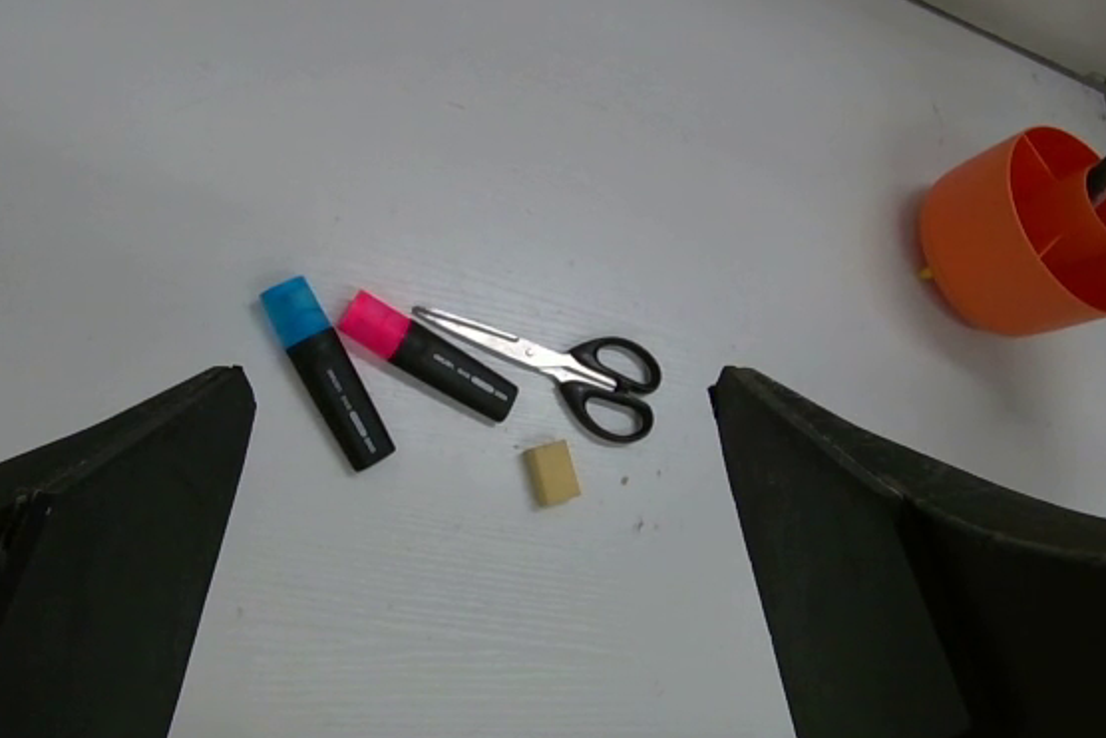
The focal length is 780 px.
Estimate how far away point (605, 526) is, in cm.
44.4
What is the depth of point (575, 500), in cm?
44.2
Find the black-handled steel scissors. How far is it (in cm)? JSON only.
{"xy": [557, 372], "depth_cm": 45.7}
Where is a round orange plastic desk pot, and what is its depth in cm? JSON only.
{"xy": [1025, 237], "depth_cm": 52.3}
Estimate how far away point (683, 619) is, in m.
0.444
